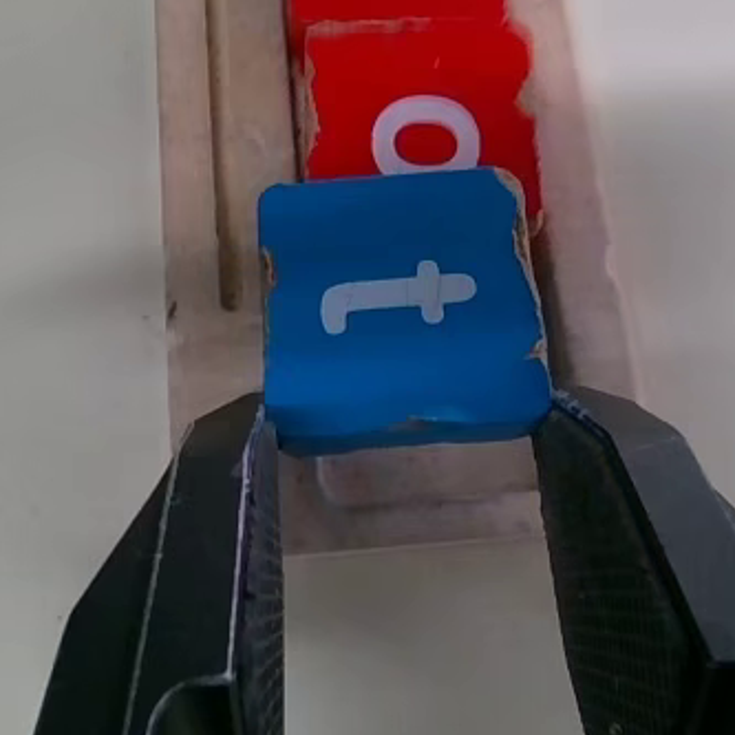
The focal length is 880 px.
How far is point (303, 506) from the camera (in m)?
0.105
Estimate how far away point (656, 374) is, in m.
0.120
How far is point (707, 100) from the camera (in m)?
0.133
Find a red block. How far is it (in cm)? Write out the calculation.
Position in the image: (407, 98)
Edge pixels: (303, 125), (533, 125)
Apparent span = 533 - 303 = 230 px
Actual span ≈ 3.1 cm
Depth = focal length × actual span / apparent span = 880 × 3.1 / 230 = 11.9 cm
